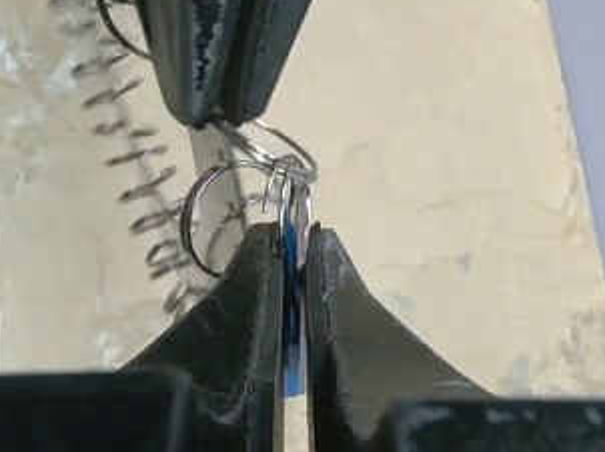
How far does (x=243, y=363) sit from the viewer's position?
0.09 meters

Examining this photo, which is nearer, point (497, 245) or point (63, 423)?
point (63, 423)

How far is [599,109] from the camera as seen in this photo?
0.70 metres

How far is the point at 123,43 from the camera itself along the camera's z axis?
17.88 inches

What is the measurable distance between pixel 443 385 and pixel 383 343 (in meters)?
0.01

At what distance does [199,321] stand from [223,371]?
0.02 metres

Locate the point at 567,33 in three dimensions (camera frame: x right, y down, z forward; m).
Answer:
(0.241, -0.175, 0.699)

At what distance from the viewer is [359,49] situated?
571mm

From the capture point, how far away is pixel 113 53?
0.46 meters

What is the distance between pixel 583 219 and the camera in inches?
28.38

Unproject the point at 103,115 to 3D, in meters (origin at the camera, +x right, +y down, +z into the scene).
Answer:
(-0.116, -0.065, 0.455)

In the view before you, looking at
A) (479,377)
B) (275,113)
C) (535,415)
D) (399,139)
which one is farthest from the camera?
(479,377)

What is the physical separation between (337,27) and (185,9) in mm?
470

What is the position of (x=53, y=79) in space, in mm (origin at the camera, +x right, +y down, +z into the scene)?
(-141, -83, 438)

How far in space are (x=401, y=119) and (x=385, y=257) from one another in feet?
0.34

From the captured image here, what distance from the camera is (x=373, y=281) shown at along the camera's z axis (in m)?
0.57

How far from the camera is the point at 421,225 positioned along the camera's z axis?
0.60 m

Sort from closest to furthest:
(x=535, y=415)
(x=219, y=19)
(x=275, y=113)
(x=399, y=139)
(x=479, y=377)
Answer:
(x=535, y=415), (x=219, y=19), (x=275, y=113), (x=399, y=139), (x=479, y=377)

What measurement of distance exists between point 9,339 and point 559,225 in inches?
18.75

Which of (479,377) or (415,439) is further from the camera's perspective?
(479,377)

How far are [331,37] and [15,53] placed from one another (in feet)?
0.74

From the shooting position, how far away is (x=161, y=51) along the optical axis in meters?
0.12

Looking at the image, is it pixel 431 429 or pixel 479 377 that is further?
pixel 479 377
